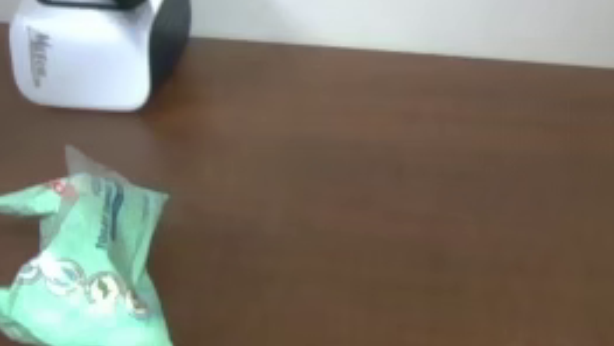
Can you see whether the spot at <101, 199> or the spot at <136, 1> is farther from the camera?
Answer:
The spot at <101, 199> is further away.
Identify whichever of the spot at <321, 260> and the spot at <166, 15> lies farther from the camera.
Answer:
The spot at <166, 15>, it's more distant.
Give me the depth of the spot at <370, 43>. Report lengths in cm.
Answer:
It's roughly 62.7 cm from the lens.
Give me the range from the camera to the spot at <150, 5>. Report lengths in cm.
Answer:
Around 52.8 cm.
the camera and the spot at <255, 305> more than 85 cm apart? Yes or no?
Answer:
No
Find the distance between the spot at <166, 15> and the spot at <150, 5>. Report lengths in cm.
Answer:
They're about 2.3 cm apart.
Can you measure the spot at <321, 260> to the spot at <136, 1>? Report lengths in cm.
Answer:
That's roughly 16.1 cm.
